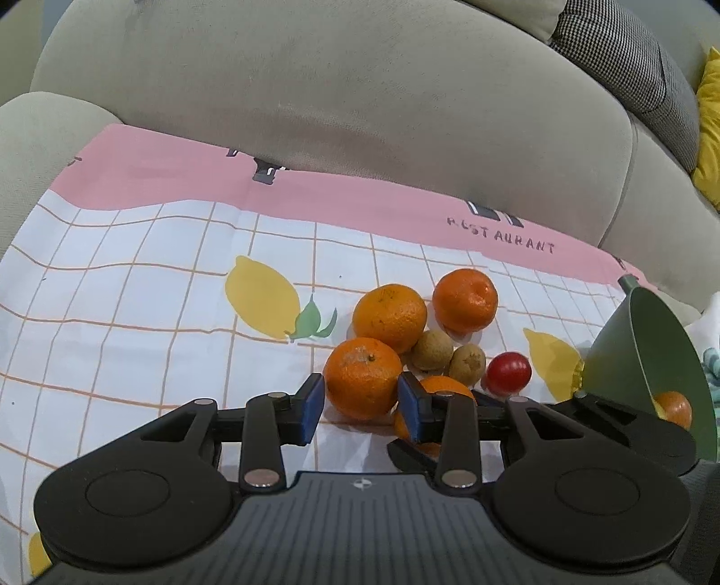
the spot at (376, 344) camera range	17.4 cm
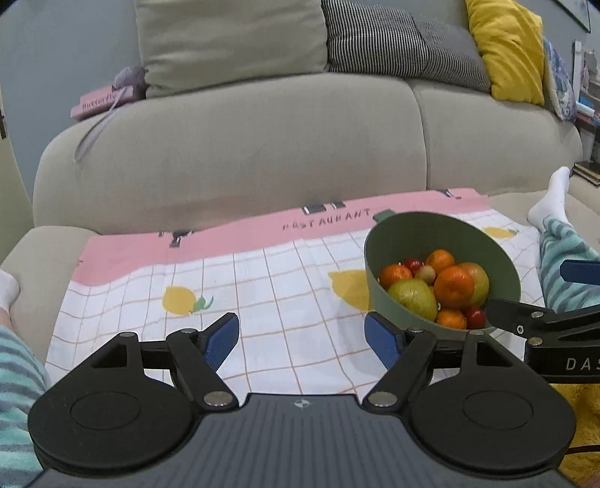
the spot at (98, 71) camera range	47.0 cm
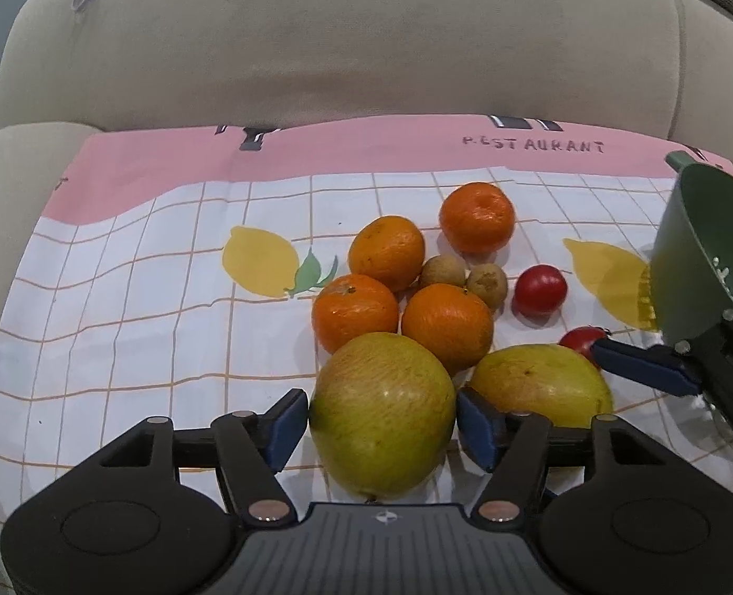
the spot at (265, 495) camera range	6.5 cm
